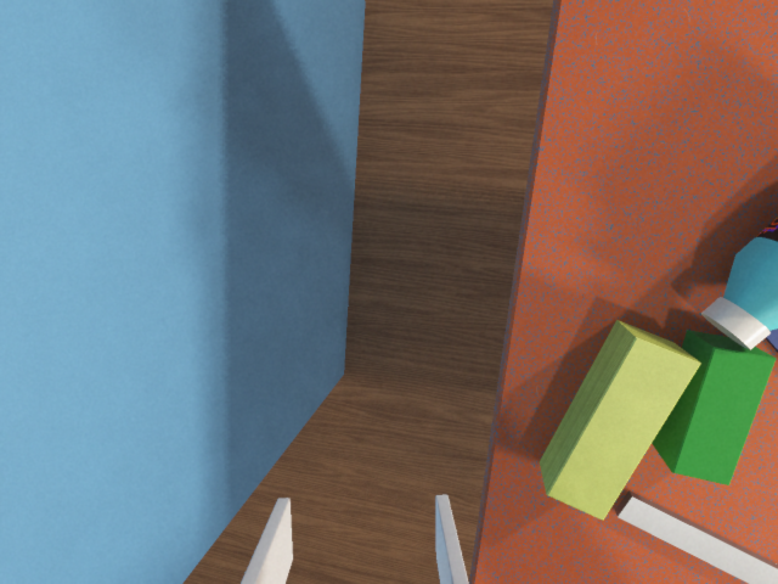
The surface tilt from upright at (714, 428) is 90°.
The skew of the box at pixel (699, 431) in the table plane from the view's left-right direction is 82°.
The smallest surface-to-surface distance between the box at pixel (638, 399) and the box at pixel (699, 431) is 0.5 cm.
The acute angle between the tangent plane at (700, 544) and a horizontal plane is 0°.
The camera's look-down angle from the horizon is 73°.
